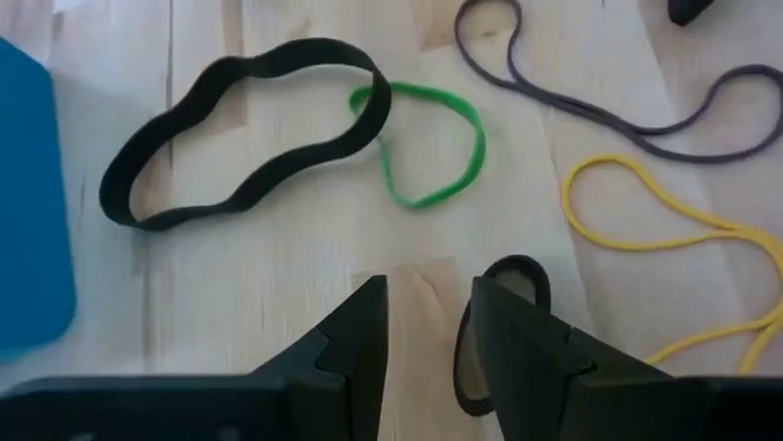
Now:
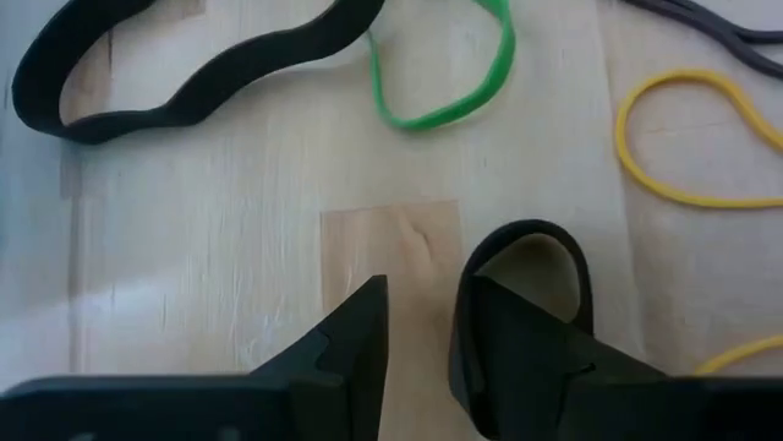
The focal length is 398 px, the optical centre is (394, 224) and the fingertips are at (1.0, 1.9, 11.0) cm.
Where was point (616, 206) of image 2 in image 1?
[569, 255]
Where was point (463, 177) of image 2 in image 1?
[457, 240]
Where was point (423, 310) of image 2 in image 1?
[434, 341]
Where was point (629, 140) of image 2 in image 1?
[572, 205]
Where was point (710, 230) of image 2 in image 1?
[636, 266]
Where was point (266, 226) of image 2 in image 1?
[307, 287]
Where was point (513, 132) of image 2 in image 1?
[491, 205]
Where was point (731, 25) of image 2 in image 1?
[628, 124]
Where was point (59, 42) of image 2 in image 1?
[133, 153]
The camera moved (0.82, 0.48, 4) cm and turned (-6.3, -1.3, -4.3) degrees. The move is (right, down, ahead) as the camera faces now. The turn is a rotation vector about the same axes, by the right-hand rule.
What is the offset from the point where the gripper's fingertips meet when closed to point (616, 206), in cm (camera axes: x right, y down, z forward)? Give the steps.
Same point in image 1: (569, 255)
Lens distortion: small
Without the rotation = (569, 255) rotated by (6.3, 1.3, 4.3) degrees = (578, 225)
Parallax in x = 578 − 616 = -38 px
Pixels from centre = 578 − 394 = 184 px
Depth = (focal length × move right − pixels from centre × move ahead) ÷ parallax = (398 × 0.82 − 184 × 4) ÷ (-38) = (326.36 − 736) ÷ (-38) = -409.64 ÷ (-38) = 10.8 cm
Right of the camera = (x − centre x) × depth ÷ focal length = (616 − 394) × 10.8 ÷ 398 = 6.0 cm
Down from the camera = (y − centre y) × depth ÷ focal length = (206 − 224) × 10.8 ÷ 398 = -0.5 cm
From the fingertips = (right, down, depth) − fingertips = (6.0, -0.5, 10.8) − (1.0, 1.9, 11.0) = (5.0, -2.4, -0.2) cm
Would the fingertips close on that exact spot? no
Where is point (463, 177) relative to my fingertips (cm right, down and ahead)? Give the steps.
Same point in image 1: (457, 240)
Lens distortion: small
Without the rotation = (457, 240) rotated by (6.3, 1.3, 4.3) degrees = (467, 201)
Parallax in y = 201 − 177 = 24 px
Pixels from centre = 201 − 224 = -23 px
Depth = (focal length × move down − pixels from centre × move ahead) ÷ parallax = (398 × 0.48 − (-23) × 4) ÷ 24 = (191.04 − (-92)) ÷ 24 = 283.04 ÷ 24 = 11.8 cm
Right of the camera = (x − centre x) × depth ÷ focal length = (463 − 394) × 11.8 ÷ 398 = 2.0 cm
Down from the camera = (y − centre y) × depth ÷ focal length = (177 − 224) × 11.8 ÷ 398 = -1.4 cm
From the fingertips = (right, down, depth) − fingertips = (2.0, -1.4, 11.8) − (1.0, 1.9, 11.0) = (1.0, -3.3, 0.8) cm
Would the fingertips close on that exact spot? no
